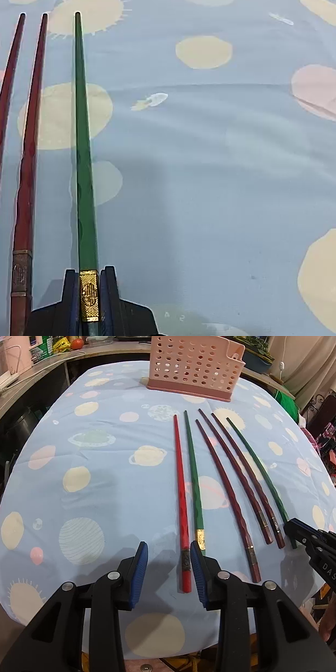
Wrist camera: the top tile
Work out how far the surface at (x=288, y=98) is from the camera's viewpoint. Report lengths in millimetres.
176 mm
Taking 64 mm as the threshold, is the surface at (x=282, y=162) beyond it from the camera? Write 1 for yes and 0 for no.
1
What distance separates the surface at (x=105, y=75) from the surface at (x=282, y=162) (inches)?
4 in
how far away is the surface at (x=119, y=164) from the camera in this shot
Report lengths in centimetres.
15 cm
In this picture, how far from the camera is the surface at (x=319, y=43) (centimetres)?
21 cm
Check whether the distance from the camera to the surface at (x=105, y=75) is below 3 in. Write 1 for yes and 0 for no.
0
